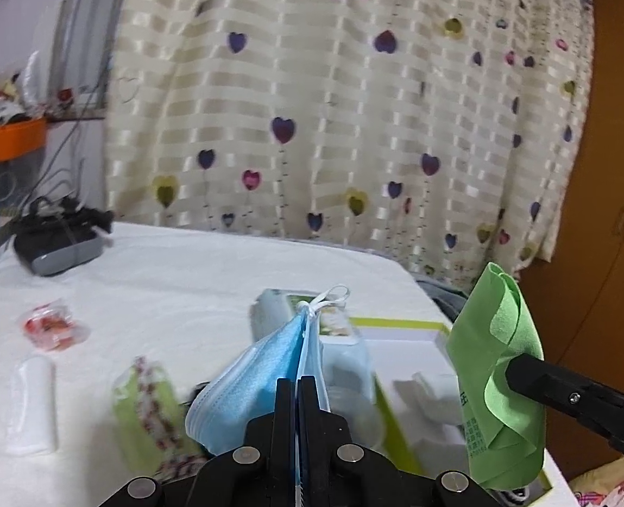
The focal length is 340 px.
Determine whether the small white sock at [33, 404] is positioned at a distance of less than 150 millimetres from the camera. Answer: no
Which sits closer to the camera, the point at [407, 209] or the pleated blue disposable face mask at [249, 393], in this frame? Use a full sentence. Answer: Of the two, the point at [407, 209] and the pleated blue disposable face mask at [249, 393], the one nearest the camera is the pleated blue disposable face mask at [249, 393].
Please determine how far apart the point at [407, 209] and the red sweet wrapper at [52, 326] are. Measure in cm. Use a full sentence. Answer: In the real scene, the point at [407, 209] and the red sweet wrapper at [52, 326] are separated by 88.4 centimetres, point to point.
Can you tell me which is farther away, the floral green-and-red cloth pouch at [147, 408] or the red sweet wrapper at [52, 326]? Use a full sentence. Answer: Of the floral green-and-red cloth pouch at [147, 408] and the red sweet wrapper at [52, 326], the one farther from the camera is the red sweet wrapper.
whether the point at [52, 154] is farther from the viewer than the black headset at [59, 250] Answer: yes
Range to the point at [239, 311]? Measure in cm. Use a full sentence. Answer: The camera is separated from the point at [239, 311] by 41.6 centimetres.
